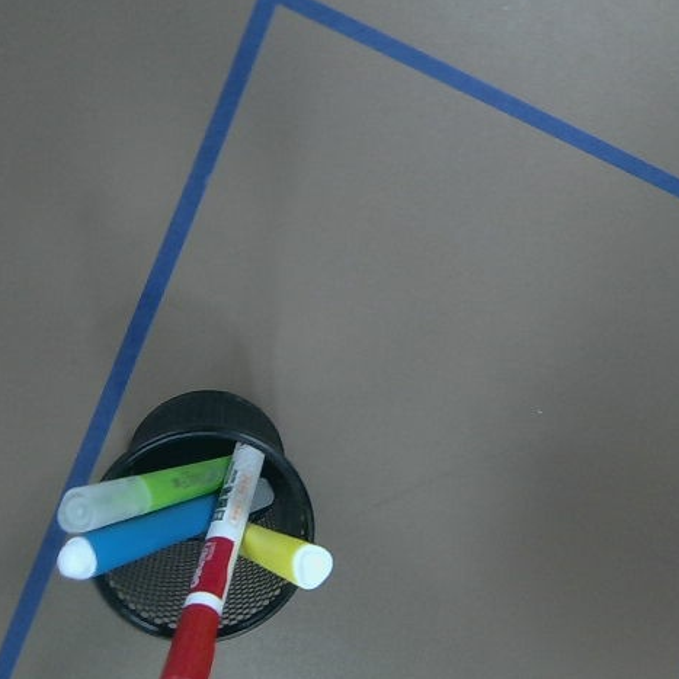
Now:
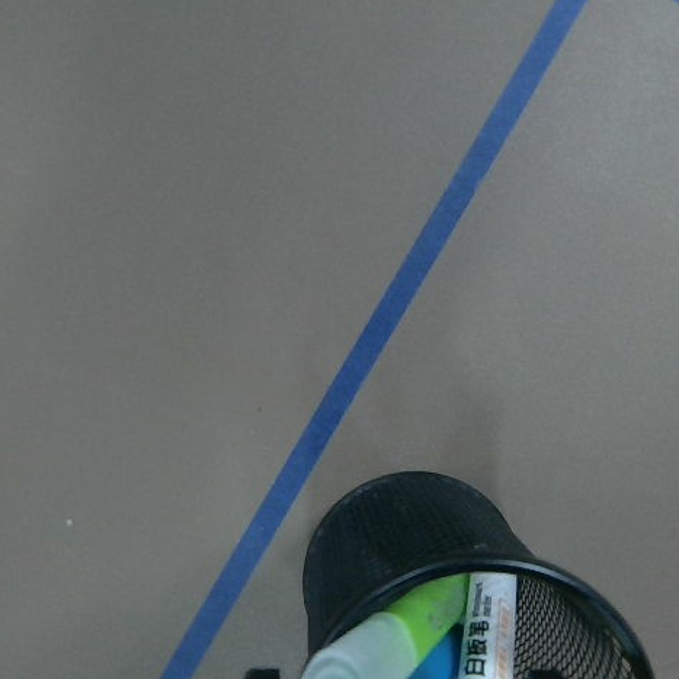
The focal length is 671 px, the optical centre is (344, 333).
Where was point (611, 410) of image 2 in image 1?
[331, 329]
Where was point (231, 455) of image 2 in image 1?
[60, 396]
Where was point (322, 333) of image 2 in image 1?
[113, 301]
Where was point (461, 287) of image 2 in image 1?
[211, 255]
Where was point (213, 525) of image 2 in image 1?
[54, 447]
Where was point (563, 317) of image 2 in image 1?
[288, 268]
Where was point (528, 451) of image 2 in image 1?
[276, 365]
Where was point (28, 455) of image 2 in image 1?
out of view
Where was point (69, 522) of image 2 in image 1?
out of view
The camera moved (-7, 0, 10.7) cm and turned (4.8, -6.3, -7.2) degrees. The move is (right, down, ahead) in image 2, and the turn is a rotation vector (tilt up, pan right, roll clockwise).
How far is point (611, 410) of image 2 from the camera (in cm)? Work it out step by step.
In image 1: (331, 329)
Lens distortion: small
With the camera's turn undone = (331, 329) rotated by (-4.8, 6.3, 7.2) degrees = (402, 388)
Disparity in x = 402 − 611 = -209 px
Pixels from centre = 402 − 344 = 58 px
Depth = (focal length × move right − pixels from centre × move ahead) ÷ disparity = (671 × (-7) − 58 × 10.7) ÷ (-209) = (-4697 − 620.6) ÷ (-209) = -5317.6 ÷ (-209) = 25.4 cm
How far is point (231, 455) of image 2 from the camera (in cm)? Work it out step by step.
In image 1: (60, 396)
Lens distortion: small
With the camera's turn undone = (60, 396) rotated by (-4.8, 6.3, 7.2) degrees = (132, 419)
Disparity in x = 132 − 231 = -99 px
Pixels from centre = 132 − 344 = -212 px
Depth = (focal length × move right − pixels from centre × move ahead) ÷ disparity = (671 × (-7) − (-212) × 10.7) ÷ (-99) = (-4697 − (-2268.4)) ÷ (-99) = -2428.6 ÷ (-99) = 24.5 cm
